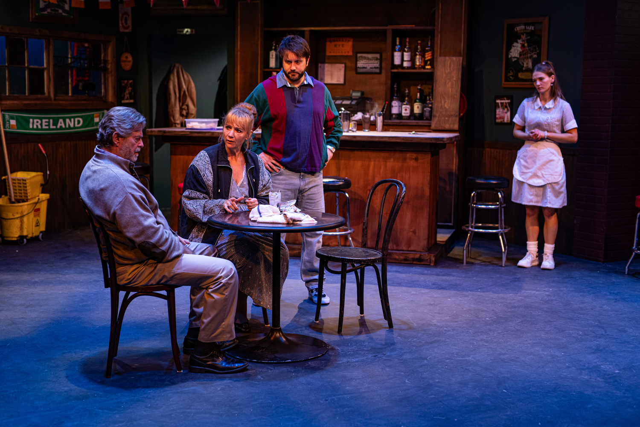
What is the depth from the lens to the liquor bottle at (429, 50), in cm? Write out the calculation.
Opposite edges: (428, 36), (428, 69)
True size across the line of sight ~ 36.6 cm
Apparent size = 69 - 36 = 33 px
Focal length ~ 650 px
Depth = focal length * true size / apparent size = 650 * 36.6 / 33 = 720.9 cm
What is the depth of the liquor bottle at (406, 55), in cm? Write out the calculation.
Opposite edges: (407, 37), (407, 68)
True size across the line of sight ~ 34.7 cm
Apparent size = 68 - 37 = 31 px
Depth = focal length * true size / apparent size = 650 * 34.7 / 31 = 727.6 cm
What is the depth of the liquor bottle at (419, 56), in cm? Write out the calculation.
Opposite edges: (418, 40), (419, 69)
True size across the line of sight ~ 32.0 cm
Apparent size = sqrt((419 - 418)**2 + (69 - 40)**2) = 29 px
Depth = focal length * true size / apparent size = 650 * 32.0 / 29 = 717.2 cm
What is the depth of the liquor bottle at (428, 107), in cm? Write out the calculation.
Opposite edges: (431, 92), (428, 119)
True size across the line of sight ~ 30.0 cm
Apparent size = sqrt((431 - 428)**2 + (119 - 92)**2) = 27 px
Depth = focal length * true size / apparent size = 650 * 30.0 / 27 = 722.2 cm
